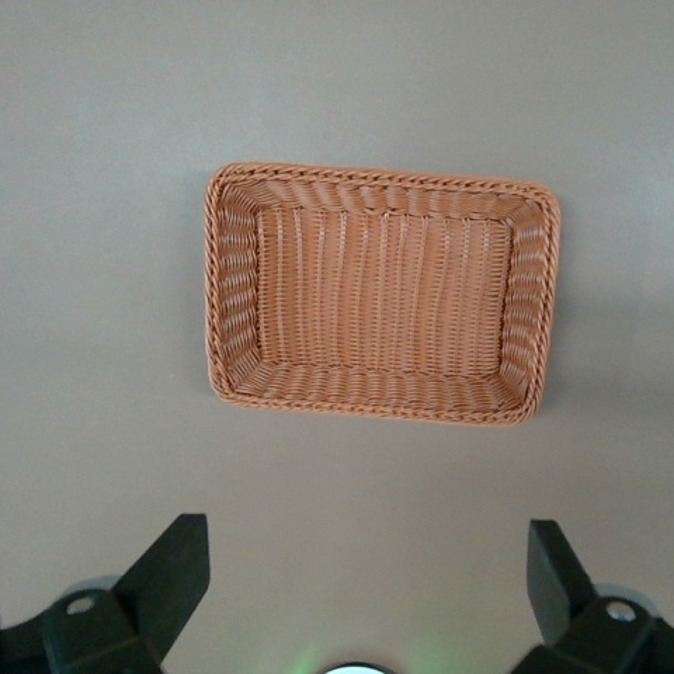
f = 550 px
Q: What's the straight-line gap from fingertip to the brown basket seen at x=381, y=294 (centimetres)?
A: 44.8cm
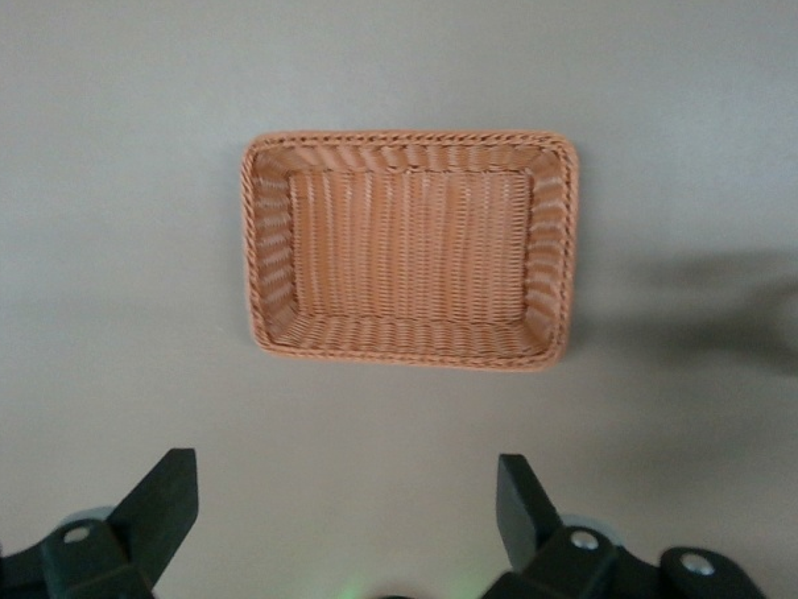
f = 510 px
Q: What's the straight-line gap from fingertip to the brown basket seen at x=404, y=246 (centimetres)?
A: 44.3cm
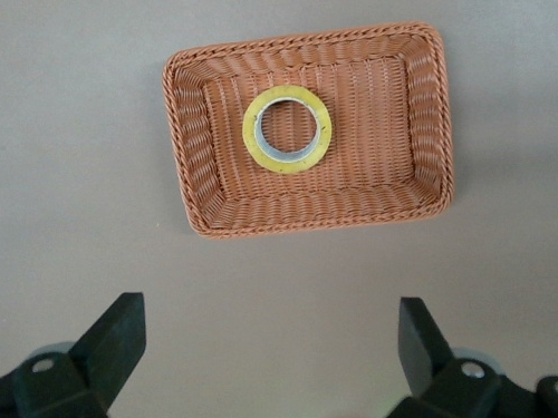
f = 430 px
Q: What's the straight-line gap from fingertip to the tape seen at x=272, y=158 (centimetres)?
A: 39.7cm
